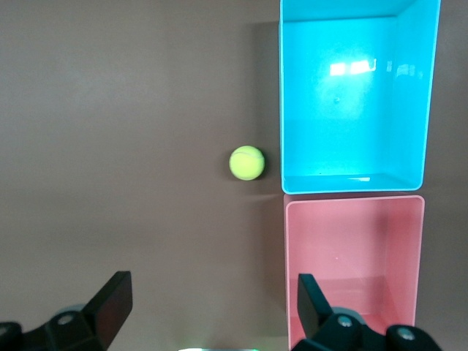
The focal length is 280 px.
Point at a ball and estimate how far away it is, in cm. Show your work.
Position in the image: (247, 163)
Edges: (229, 163), (265, 163)
Size in the image = 265 − 229 = 36 px
Real size ≈ 6.8 cm
Depth = focal length × real size ÷ size in the image = 280 × 6.8 ÷ 36 = 52.9 cm
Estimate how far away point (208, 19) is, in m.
0.54
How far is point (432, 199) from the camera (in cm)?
58.6
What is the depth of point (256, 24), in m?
0.53
